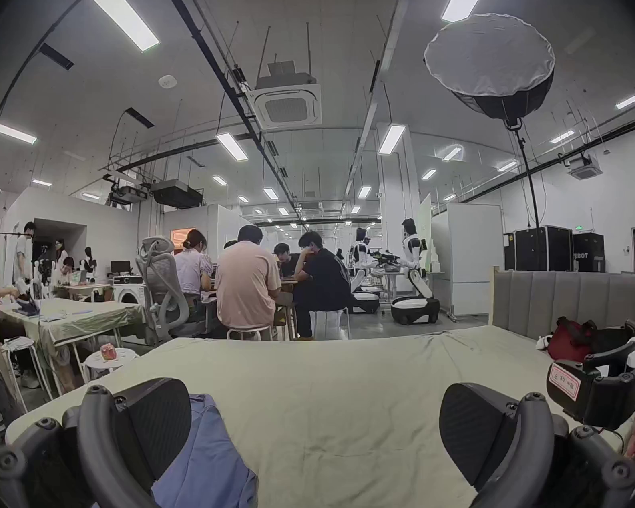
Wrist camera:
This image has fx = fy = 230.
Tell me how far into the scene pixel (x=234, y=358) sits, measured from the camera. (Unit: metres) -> 0.90m.
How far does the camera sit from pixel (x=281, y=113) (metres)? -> 3.12m.
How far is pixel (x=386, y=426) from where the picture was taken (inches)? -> 17in.
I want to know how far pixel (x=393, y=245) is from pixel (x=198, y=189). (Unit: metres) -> 6.56m.
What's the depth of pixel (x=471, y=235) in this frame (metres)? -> 2.98m.
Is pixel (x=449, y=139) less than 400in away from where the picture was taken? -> Yes.
